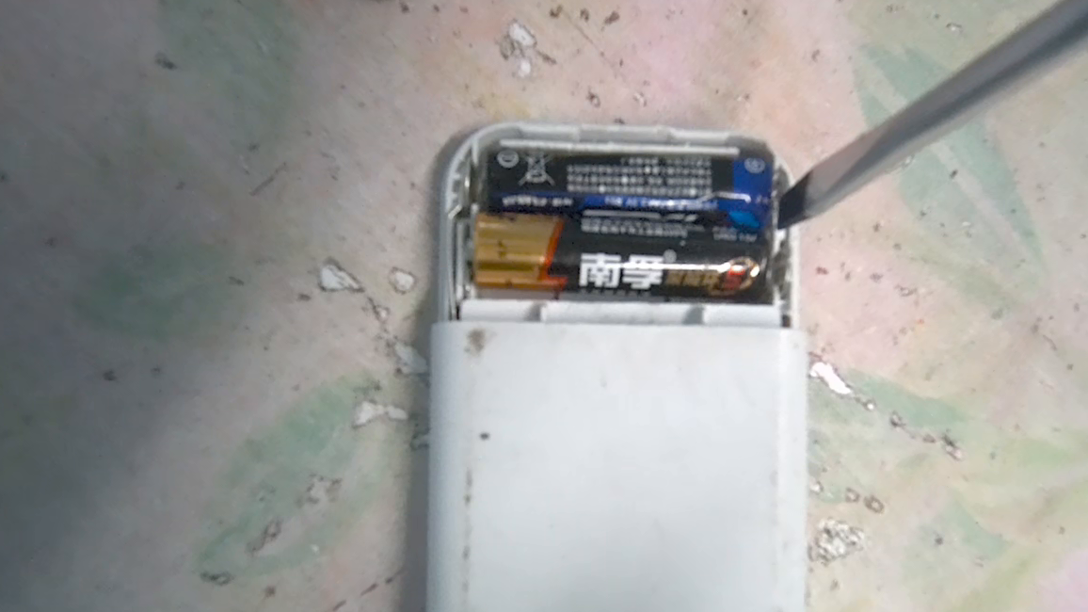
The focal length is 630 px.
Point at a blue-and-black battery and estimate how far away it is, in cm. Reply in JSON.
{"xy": [619, 185], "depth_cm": 9.3}
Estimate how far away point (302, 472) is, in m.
0.096
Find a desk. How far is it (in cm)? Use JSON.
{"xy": [26, 251], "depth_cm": 8.9}
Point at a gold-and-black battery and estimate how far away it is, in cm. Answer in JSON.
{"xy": [613, 267], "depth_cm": 9.1}
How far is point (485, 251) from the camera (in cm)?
8.9
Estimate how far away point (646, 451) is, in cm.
8.5
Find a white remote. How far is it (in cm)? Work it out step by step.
Location: (613, 524)
Endpoints: (429, 506), (806, 513)
Size in pixels = √((806 − 429)² + (513 − 506)²) = 377 px
True size ≈ 5.1 cm
Distance from the camera = focal length × true size / size in pixels = 630 × 5.1 / 377 = 8.5 cm
